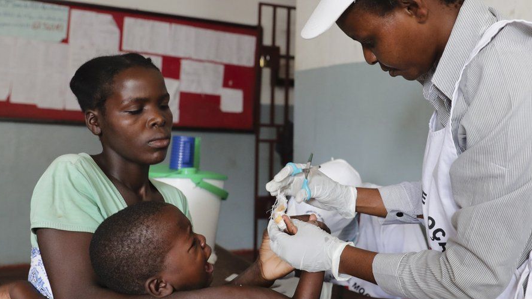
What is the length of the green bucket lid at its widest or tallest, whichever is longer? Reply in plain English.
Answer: Best guess, 0.28 m.
